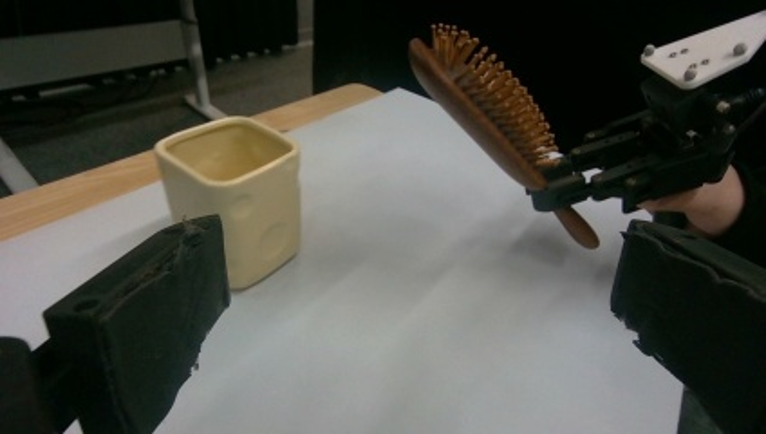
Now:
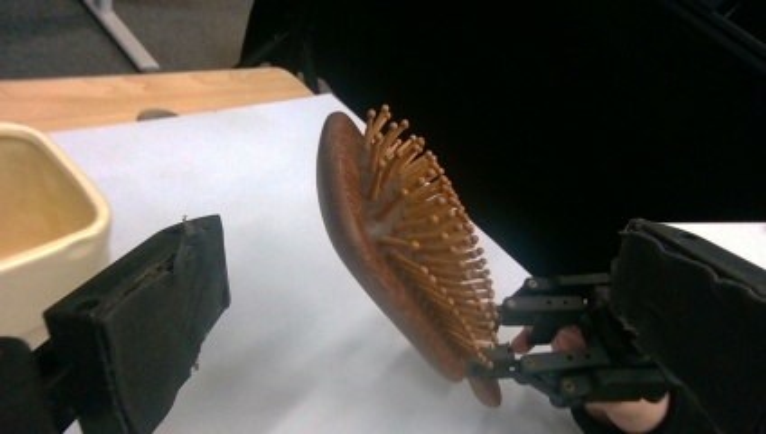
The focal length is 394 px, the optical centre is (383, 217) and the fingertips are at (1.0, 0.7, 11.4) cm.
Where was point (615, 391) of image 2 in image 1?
[670, 174]
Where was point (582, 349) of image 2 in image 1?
[638, 159]
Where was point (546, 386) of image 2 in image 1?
[616, 189]
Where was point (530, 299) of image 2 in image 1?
[591, 144]
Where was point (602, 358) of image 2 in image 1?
[656, 160]
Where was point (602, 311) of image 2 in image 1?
[649, 130]
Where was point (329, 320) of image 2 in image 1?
[450, 228]
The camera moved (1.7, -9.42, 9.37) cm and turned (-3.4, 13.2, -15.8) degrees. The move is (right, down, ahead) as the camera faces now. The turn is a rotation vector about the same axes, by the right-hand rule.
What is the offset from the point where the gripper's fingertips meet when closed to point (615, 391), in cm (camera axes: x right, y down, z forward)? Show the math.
Match in image 1: (670, 174)
Lens distortion: small
Without the rotation = (670, 174) rotated by (3.4, -13.2, 15.8) degrees = (554, 216)
Shift in y = 216 − 391 = -175 px
Pixels from centre = 216 − 217 = -1 px
Depth = (focal length × move down − pixels from centre × move ahead) ÷ shift = (394 × (-9.42) − (-1) × 9.37) ÷ (-175) = (-3711.48 − (-9.37)) ÷ (-175) = -3702.11 ÷ (-175) = 21.2 cm
Right of the camera ≈ 12.7 cm
Down from the camera ≈ 9.4 cm
Offset = (right, down, depth) − fingertips = (12.7, 9.4, 21.2) − (1.0, 0.7, 11.4) = (11.7, 8.7, 9.8) cm
Between the fingers? no
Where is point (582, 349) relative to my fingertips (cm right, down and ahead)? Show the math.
Match in image 1: (638, 159)
Lens distortion: small
Without the rotation = (638, 159) rotated by (3.4, -13.2, 15.8) degrees = (534, 196)
Shift in y = 196 − 349 = -153 px
Pixels from centre = 196 − 217 = -21 px
Depth = (focal length × move down − pixels from centre × move ahead) ÷ shift = (394 × (-9.42) − (-21) × 9.37) ÷ (-153) = (-3711.48 − (-196.77)) ÷ (-153) = -3514.71 ÷ (-153) = 23.0 cm
Right of the camera ≈ 11.8 cm
Down from the camera ≈ 7.8 cm
Offset = (right, down, depth) − fingertips = (11.8, 7.8, 23.0) − (1.0, 0.7, 11.4) = (10.8, 7.1, 11.6) cm
Between the fingers? no
